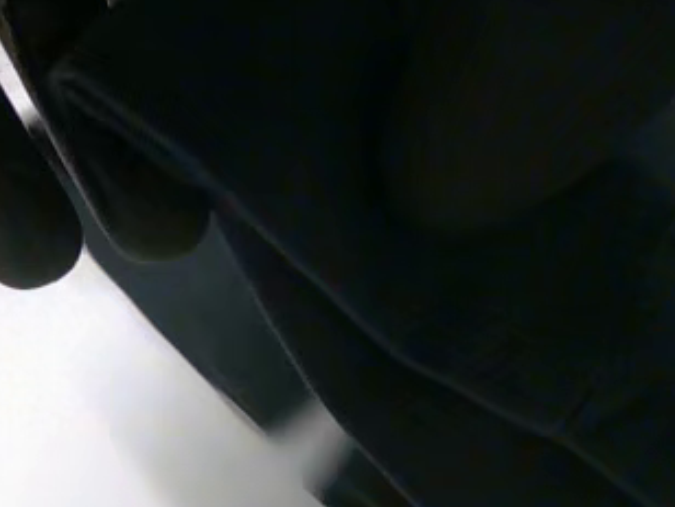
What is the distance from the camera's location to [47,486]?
0.278m

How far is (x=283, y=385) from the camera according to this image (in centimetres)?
25.5

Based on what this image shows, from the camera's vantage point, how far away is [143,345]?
302 mm

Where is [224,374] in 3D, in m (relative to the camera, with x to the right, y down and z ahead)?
(-0.036, 0.038, 0.270)

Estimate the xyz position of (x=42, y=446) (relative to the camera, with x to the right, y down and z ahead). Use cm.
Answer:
(-10.4, 6.8, 29.3)

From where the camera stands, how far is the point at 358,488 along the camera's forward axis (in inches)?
8.62

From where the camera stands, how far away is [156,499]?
0.251m

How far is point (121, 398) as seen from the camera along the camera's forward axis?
289 millimetres

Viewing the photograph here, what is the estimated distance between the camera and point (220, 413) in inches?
10.31

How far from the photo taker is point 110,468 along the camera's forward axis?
0.270 m

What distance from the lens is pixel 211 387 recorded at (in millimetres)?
271

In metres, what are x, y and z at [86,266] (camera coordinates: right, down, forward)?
(-0.106, 0.006, 0.354)
